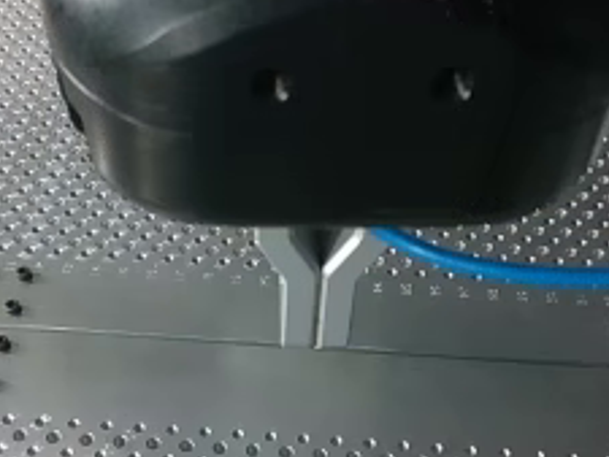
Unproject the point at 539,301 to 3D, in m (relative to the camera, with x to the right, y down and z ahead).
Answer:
(0.163, 0.051, 0.579)

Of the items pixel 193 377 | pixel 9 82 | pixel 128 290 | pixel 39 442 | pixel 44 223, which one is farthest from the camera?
pixel 9 82

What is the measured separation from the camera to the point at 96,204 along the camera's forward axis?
617 millimetres

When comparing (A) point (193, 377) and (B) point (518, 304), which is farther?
(B) point (518, 304)

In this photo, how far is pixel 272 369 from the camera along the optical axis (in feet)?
1.714

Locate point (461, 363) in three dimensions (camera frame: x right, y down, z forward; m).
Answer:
(0.102, 0.088, 0.536)

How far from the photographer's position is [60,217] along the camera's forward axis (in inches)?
23.79

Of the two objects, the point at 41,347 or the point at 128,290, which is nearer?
the point at 41,347

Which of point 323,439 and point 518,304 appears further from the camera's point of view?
point 518,304

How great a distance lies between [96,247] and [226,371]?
5.67 inches

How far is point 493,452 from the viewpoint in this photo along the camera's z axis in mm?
492

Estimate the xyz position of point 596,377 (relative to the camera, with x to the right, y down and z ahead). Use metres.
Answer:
(0.188, 0.096, 0.537)

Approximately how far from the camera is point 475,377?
1.736 ft

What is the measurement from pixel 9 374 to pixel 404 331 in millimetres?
259

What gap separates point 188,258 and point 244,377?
0.110m

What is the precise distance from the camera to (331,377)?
521mm

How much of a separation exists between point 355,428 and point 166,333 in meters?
0.139

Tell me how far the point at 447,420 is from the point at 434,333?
66 millimetres

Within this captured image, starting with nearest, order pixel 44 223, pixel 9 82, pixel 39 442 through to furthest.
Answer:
pixel 39 442, pixel 44 223, pixel 9 82

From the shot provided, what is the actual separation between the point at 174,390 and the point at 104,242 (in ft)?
0.463

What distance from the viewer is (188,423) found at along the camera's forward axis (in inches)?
19.29

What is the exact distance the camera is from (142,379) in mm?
510

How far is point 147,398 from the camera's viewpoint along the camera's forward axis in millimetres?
500
